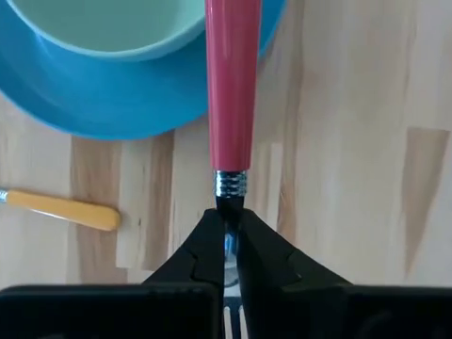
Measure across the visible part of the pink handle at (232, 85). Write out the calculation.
Actual size ≈ 1.3 cm
Edge pixels: (208, 85), (255, 85)
Size in the image = 255 - 208 = 47 px
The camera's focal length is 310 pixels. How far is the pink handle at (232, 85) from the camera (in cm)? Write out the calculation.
Distance from the camera = focal length * actual size / size in the image = 310 * 1.3 / 47 = 8.6 cm
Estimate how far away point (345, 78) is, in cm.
23.7
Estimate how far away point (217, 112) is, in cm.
8.8
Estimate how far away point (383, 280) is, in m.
0.243
